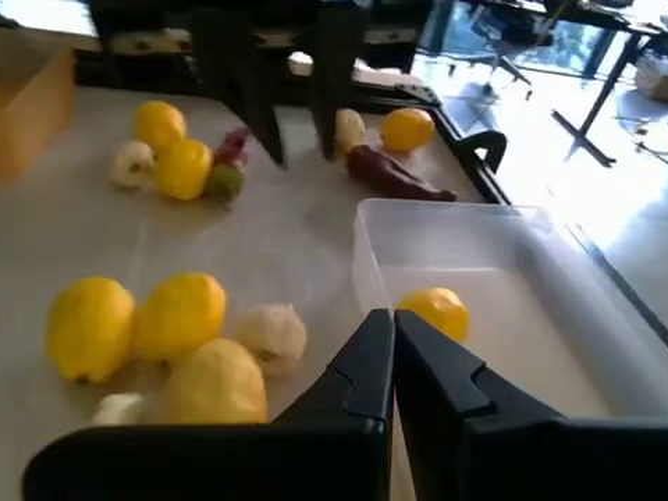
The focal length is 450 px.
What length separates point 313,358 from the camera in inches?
12.51

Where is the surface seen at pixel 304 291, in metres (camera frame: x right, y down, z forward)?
(-0.023, 0.033, 0.366)

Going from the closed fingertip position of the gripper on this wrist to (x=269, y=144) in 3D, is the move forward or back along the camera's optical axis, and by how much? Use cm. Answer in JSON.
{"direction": "forward", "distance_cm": 11.8}

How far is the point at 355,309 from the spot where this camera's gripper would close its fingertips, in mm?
252

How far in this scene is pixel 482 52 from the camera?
141.12 inches

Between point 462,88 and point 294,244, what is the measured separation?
3463 mm

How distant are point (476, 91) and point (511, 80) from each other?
1.425ft

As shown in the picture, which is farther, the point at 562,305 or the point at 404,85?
the point at 404,85

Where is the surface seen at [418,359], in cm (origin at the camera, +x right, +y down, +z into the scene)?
(1.5, 1.9, 7.8)

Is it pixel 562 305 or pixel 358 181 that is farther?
pixel 358 181

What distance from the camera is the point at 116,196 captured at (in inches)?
16.39

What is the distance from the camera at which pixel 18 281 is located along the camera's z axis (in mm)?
327

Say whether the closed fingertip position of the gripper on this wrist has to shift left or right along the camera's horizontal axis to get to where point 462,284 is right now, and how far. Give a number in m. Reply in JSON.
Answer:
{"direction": "right", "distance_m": 0.099}

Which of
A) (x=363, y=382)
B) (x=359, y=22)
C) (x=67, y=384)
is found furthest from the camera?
(x=67, y=384)

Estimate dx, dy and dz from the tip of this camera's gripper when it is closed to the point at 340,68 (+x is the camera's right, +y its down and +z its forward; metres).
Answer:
(-0.012, -0.117, 0.134)

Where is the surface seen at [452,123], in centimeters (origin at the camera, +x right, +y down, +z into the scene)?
(17.3, -18.4, 64.4)

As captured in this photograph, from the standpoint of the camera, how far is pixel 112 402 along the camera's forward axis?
0.790 feet

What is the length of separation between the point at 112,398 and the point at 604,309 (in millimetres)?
344

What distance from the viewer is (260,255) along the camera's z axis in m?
0.389

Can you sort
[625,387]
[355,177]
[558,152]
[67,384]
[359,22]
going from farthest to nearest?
[558,152] > [355,177] > [625,387] > [67,384] > [359,22]

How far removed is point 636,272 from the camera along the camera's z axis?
199.2 centimetres

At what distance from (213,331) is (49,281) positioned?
0.456ft

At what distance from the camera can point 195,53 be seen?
0.234 metres

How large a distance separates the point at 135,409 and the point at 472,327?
0.817 ft

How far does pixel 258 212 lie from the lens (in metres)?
0.433

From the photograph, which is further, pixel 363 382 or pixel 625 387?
pixel 625 387

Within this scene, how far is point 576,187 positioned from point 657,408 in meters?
2.591
